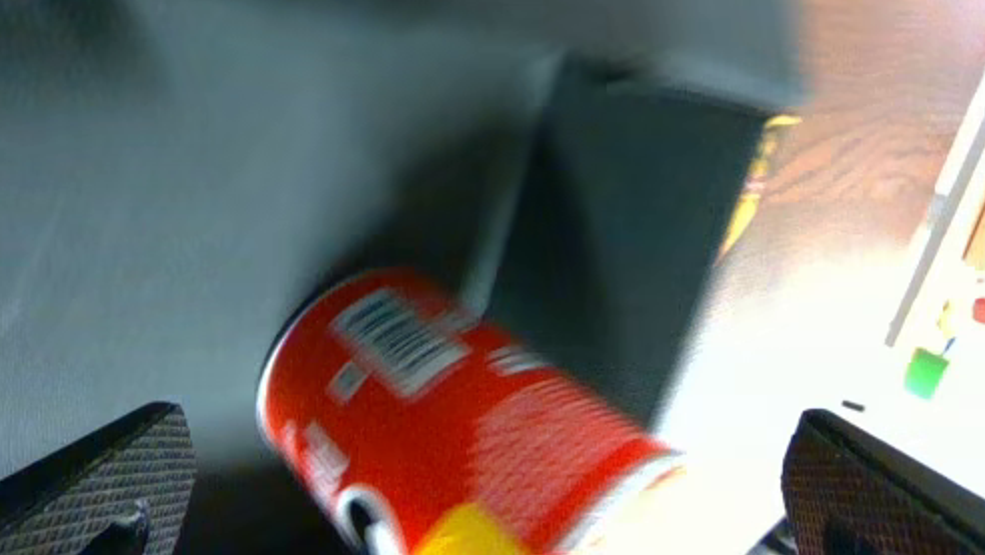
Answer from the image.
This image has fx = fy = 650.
Input: Along the approach vector, what's the offset from the TCP to the can?
(A) 3.2 centimetres (B) 6.1 centimetres (C) 11.3 centimetres
Output: (A) 3.2 centimetres
Input: Figure out if the end effector must move up or down in its own image frame to point at the can.
(A) down (B) up
Output: (A) down
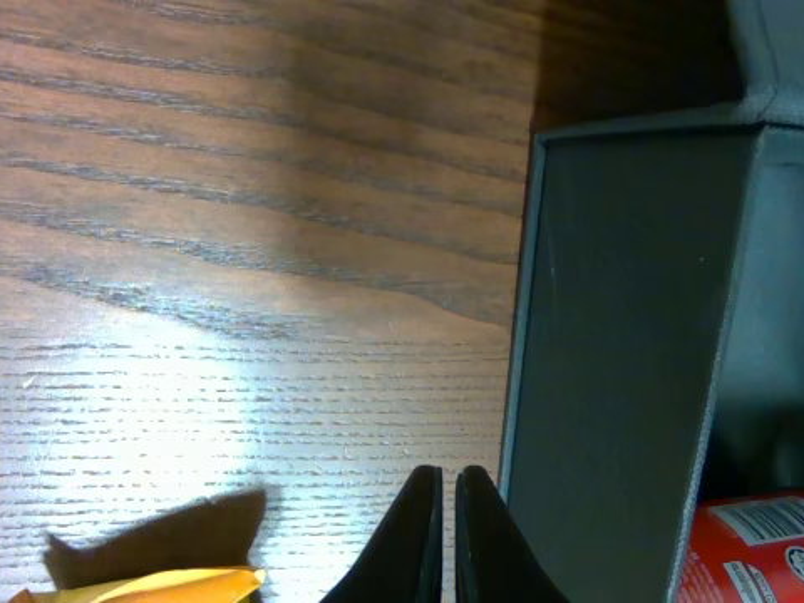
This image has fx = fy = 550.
Input: Along the approach vector, what's the offset from the TCP to the can?
(A) 1.8 centimetres (B) 3.6 centimetres
Output: (B) 3.6 centimetres
Input: Figure out if the end effector must move up or down in its own image frame to point at the can.
(A) up (B) down
Output: (B) down
